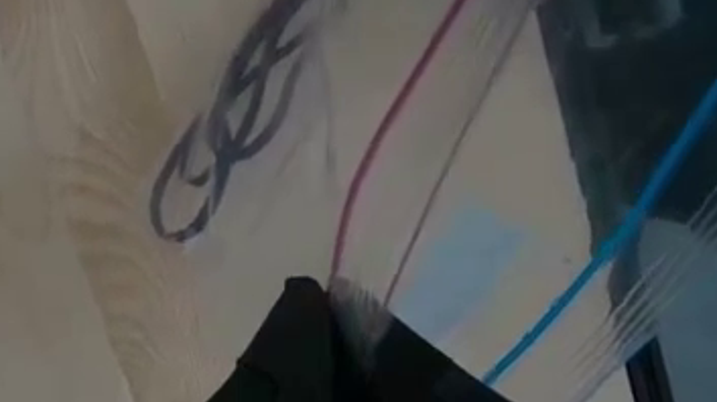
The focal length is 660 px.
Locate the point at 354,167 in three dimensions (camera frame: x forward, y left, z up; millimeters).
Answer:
(251, 2, 13)

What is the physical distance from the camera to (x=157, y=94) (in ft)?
0.714

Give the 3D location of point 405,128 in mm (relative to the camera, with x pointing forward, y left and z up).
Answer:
(259, -17, 28)

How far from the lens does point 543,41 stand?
28.5cm

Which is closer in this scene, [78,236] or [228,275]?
[78,236]

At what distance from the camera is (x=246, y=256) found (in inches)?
9.23

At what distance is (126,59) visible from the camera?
0.213 m

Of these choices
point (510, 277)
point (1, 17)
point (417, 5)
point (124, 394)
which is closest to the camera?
point (1, 17)

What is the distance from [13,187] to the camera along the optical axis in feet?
0.653

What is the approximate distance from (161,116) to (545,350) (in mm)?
189

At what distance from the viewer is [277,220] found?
239mm

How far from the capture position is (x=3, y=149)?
7.76 inches

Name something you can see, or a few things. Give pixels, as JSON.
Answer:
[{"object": "clear zipper bag", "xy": [510, 84]}]

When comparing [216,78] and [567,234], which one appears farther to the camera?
[567,234]

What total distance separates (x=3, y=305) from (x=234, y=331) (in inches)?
3.11

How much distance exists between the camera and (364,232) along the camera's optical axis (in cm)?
25.4

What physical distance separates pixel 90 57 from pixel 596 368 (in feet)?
0.814
